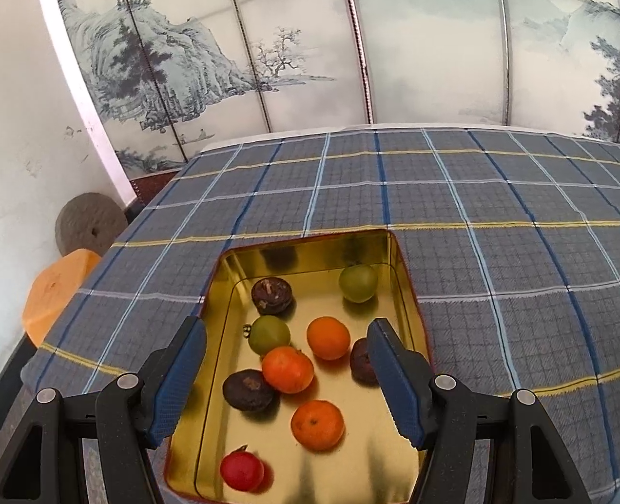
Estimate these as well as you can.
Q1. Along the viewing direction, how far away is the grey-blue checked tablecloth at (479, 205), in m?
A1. 0.36 m

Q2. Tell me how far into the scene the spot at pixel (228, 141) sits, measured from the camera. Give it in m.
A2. 0.71 m

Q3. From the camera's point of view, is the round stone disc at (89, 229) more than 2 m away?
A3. No

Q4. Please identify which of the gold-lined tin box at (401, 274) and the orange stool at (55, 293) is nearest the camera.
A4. The gold-lined tin box

